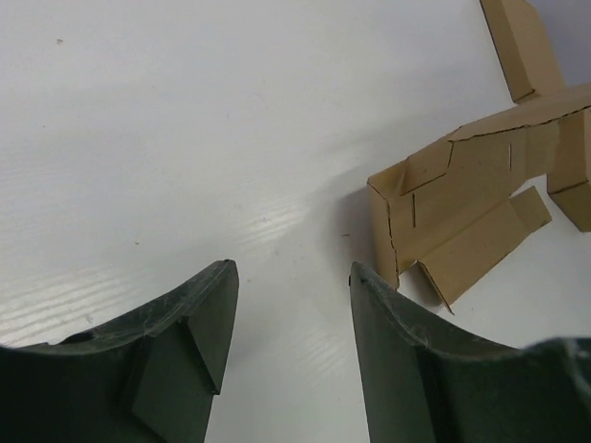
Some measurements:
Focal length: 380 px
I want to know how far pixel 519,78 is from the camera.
About 54.1 centimetres from the camera.
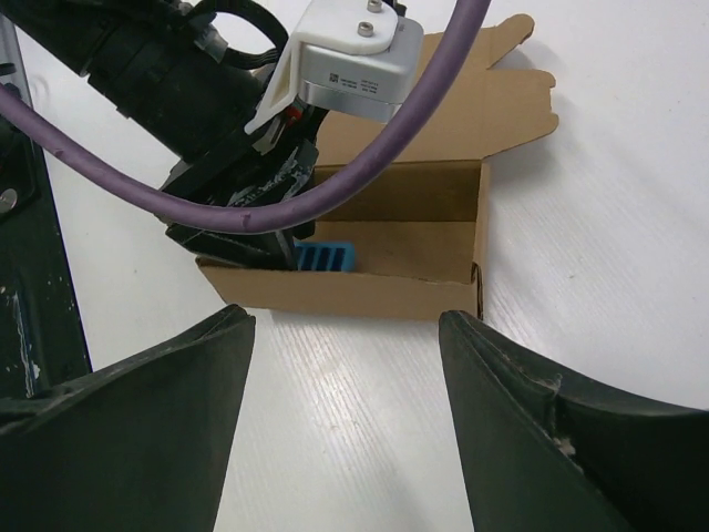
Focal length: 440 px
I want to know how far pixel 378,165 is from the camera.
About 12.4 centimetres from the camera.
